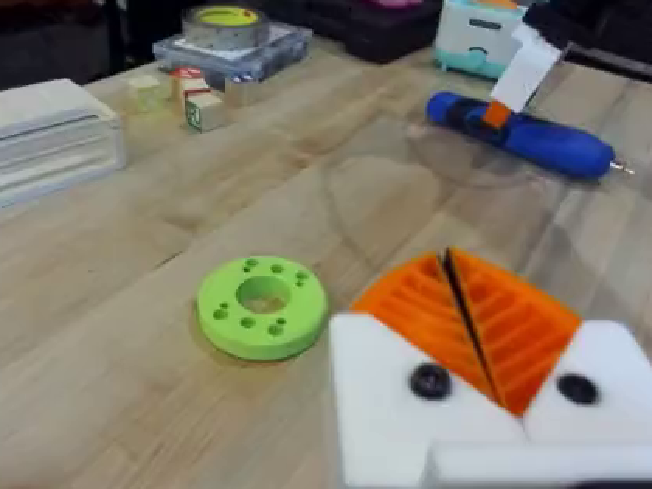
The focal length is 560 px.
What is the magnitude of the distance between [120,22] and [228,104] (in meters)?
2.33

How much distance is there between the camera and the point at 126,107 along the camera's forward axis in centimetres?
63.8

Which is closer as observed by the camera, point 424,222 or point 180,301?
point 180,301

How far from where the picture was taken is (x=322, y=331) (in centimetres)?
38.7

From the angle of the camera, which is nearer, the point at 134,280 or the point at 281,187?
the point at 134,280

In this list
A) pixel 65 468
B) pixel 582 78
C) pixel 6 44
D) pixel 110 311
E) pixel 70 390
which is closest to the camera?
pixel 65 468

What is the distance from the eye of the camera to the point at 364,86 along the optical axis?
747mm

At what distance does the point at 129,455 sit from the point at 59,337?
10.4 centimetres

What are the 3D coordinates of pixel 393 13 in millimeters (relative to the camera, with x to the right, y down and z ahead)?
(96, -329, 807)

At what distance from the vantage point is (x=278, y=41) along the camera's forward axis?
0.75 m

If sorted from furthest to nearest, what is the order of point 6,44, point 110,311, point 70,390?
1. point 6,44
2. point 110,311
3. point 70,390

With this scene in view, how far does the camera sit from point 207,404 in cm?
33.5

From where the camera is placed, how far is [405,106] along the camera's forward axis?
2.322 feet

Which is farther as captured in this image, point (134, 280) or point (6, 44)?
point (6, 44)

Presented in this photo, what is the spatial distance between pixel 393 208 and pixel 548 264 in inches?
5.53

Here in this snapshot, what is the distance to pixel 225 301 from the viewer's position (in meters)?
0.38

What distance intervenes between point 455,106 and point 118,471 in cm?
51.2

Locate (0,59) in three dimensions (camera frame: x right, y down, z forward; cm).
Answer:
(-168.7, -95.8, 287.8)

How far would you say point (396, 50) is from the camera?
0.82 meters

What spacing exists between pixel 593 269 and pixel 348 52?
0.51 meters

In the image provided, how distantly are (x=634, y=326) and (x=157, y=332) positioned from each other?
34.6 cm

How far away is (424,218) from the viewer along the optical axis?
1.686 feet

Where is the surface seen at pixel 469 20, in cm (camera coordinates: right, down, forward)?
(19.0, -29.6, 75.5)
